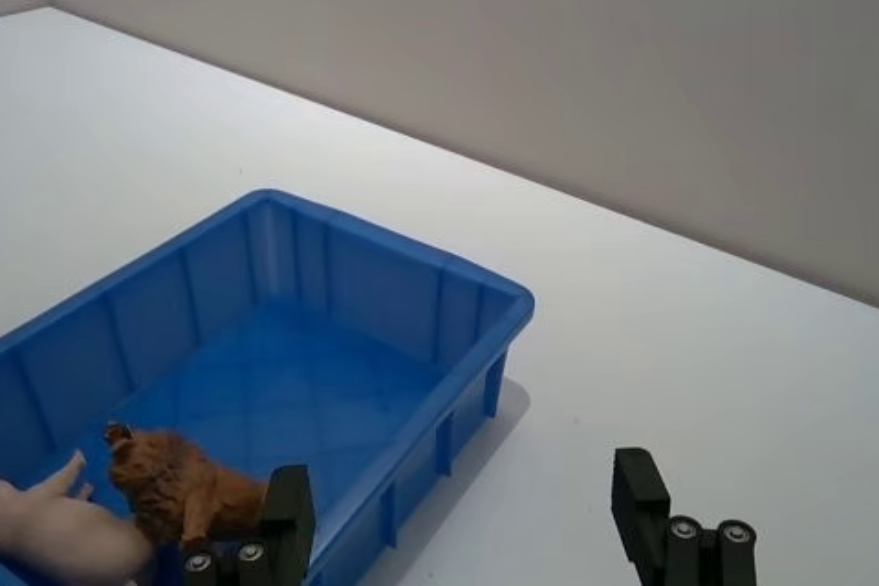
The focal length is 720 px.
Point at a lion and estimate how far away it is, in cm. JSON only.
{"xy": [180, 486], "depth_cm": 27.5}
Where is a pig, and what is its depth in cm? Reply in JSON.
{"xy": [52, 530], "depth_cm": 27.8}
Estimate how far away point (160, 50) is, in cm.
76.2
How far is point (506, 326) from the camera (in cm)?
33.8
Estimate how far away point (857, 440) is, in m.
0.393
